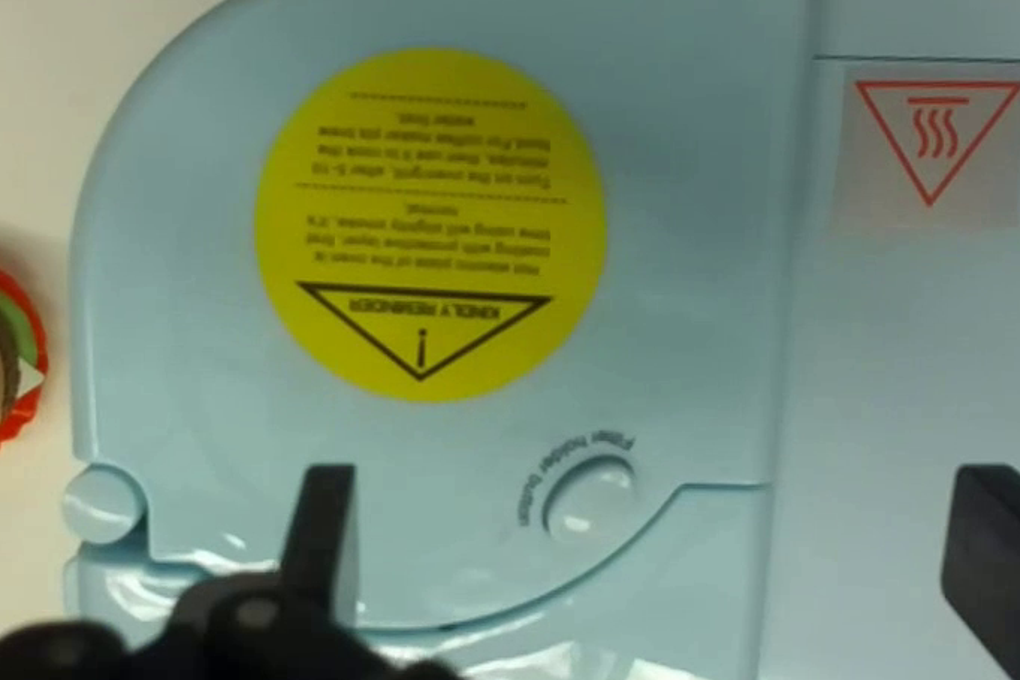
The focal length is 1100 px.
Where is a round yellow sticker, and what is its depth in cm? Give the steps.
Position in the image: (426, 192)
Edge pixels: (430, 50), (430, 401)
Size in pixels = 401 - 50 = 351 px
True size ≈ 6.5 cm
Distance from the camera = focal length * true size / size in pixels = 1100 * 6.5 / 351 = 20.4 cm
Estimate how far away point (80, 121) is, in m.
0.40
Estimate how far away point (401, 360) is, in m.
0.21
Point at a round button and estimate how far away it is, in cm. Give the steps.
Position in the image: (593, 495)
Edge pixels: (548, 499), (634, 499)
Size in pixels = 634 - 548 = 86 px
True size ≈ 1.7 cm
Distance from the camera = focal length * true size / size in pixels = 1100 * 1.7 / 86 = 21.7 cm
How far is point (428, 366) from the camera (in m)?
0.21
